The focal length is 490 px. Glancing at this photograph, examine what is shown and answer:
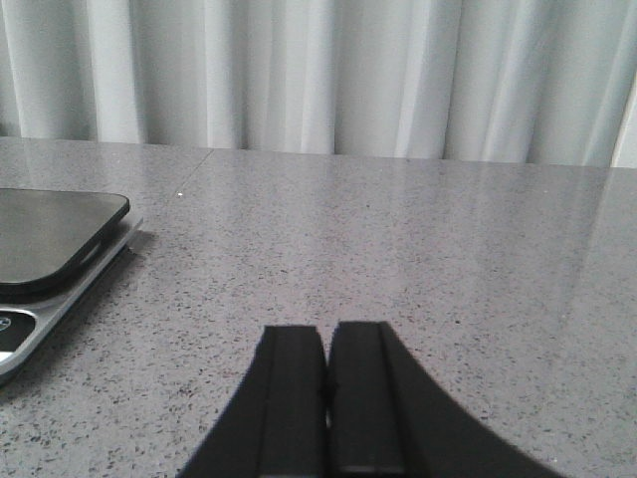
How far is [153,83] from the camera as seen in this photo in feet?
2.236

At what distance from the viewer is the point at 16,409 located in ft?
0.745

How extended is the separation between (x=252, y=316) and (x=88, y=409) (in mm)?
106

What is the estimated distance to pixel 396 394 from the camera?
84 millimetres

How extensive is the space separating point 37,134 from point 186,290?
50.1 centimetres

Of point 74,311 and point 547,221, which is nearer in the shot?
point 74,311

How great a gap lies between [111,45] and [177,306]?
473 millimetres

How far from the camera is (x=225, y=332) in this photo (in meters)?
0.291

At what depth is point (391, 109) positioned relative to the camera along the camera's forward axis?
705 millimetres

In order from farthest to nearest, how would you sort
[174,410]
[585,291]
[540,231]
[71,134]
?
1. [71,134]
2. [540,231]
3. [585,291]
4. [174,410]

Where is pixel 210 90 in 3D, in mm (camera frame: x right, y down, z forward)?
(-144, -188, 673)

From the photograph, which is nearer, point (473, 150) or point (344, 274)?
point (344, 274)

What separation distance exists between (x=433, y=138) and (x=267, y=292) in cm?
45.7

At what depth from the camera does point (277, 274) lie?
359 millimetres

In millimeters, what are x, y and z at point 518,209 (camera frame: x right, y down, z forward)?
(213, -19, 518)

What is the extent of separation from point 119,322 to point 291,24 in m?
0.499

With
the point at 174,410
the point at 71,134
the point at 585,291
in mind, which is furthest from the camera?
the point at 71,134

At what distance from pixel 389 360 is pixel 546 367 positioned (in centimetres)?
22.2

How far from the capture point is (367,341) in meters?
0.104

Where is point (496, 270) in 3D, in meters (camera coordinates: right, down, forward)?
(0.141, 0.033, 0.385)

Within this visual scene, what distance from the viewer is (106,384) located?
24.5 cm

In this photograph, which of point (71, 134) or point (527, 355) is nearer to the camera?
point (527, 355)

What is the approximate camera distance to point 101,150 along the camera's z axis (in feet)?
2.113
